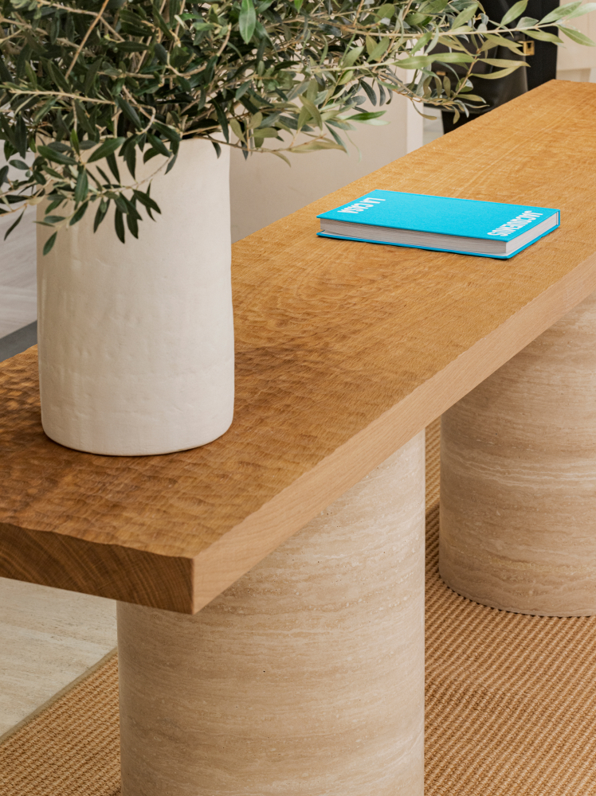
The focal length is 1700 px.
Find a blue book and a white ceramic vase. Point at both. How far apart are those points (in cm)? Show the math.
Blue book: pixel (441, 224), depth ≈ 223.8 cm
White ceramic vase: pixel (143, 318), depth ≈ 157.7 cm
Gap in the image plane ≈ 36.7 cm
Depth gap = 223.8 − 157.7 = 66.1 cm
Total distance = √(gap in the image plane² + depth gap²) = √(36.7² + 66.1²) = 75.6 cm
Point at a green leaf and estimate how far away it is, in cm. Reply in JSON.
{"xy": [503, 63], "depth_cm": 157.6}
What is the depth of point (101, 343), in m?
1.582
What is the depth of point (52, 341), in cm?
160.3
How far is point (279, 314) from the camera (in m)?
1.978
